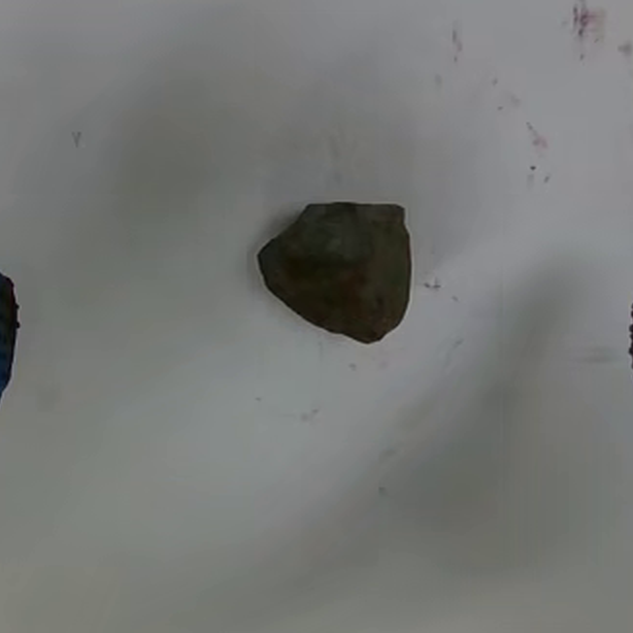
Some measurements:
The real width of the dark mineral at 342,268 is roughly 0.025 m.
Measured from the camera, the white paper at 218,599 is 0.179 m away.
